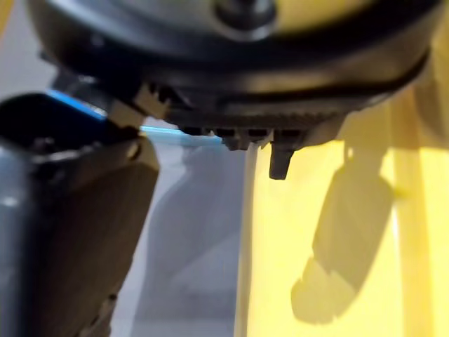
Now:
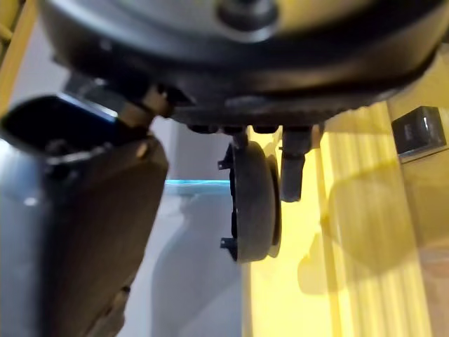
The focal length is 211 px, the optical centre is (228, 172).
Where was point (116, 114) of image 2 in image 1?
moved
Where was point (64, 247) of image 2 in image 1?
on the gripper
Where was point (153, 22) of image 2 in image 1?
moved
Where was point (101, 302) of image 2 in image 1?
on the gripper
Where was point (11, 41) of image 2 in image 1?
out of view
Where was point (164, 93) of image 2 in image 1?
on the gripper
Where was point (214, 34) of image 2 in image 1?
moved
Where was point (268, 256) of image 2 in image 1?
hidden
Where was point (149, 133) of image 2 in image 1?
on the gripper
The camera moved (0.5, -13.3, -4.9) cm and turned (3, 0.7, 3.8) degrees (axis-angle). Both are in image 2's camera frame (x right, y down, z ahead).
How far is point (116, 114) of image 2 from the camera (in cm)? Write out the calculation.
Match in image 1: it moved, so can't triangulate
Estimated depth ≈ 5.2 cm
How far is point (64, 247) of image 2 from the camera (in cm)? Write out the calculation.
Match in image 1: it moves with the camera, so can't triangulate
Estimated depth ≈ 4.6 cm
